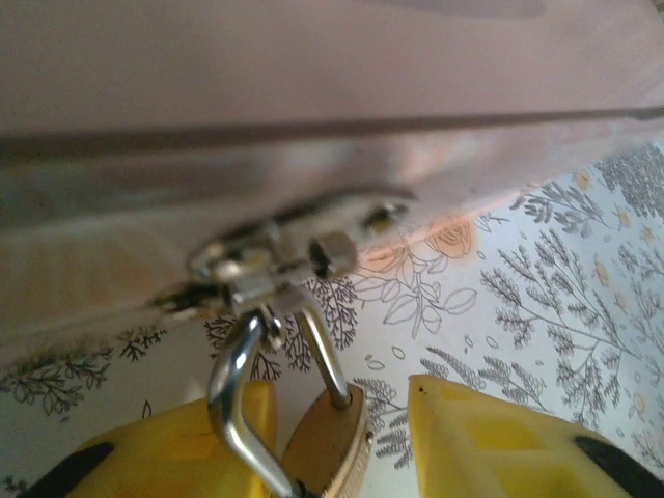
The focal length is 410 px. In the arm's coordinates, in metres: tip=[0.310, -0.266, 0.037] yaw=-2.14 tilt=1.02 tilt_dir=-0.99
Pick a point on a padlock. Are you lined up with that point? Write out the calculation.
Padlock: at (330, 446)
Going straight down, the gripper lands at: (335, 398)
Gap right in the picture ~ -0.004 m
Gap up in the picture ~ -0.011 m
Picture right, in the arm's axes = (cos(yaw), sin(yaw)) = (cos(-2.14), sin(-2.14)) = (-0.539, -0.842)
Picture up, in the arm's axes = (-sin(yaw), cos(yaw)) = (0.842, -0.539)
Move = gap right * picture right + gap up * picture up = -0.004 * (-0.539, -0.842) + (-0.011) * (0.842, -0.539) = (-0.007, 0.009) m
Goal = tip + move = (0.310, -0.266) + (-0.007, 0.009) = (0.303, -0.257) m
Distance to move = sqrt((-0.007)**2 + 0.009**2) = 0.011 m
Lined up (within 0.02 m)? 0.011 < 0.02, so yes
